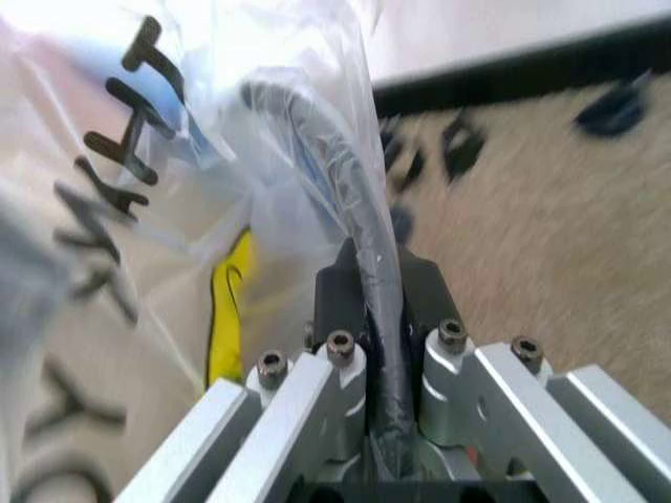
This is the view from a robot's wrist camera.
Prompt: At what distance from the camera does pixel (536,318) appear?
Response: 31.8 centimetres, roughly.

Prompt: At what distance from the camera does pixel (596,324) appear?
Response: 29.3 centimetres, roughly.

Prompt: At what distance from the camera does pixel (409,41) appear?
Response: 40.8 centimetres, roughly.

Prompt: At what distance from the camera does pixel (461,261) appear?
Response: 37.6 centimetres, roughly.

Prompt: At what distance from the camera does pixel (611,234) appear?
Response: 31.4 centimetres, roughly.

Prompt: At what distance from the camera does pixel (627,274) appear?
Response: 29.6 centimetres, roughly.

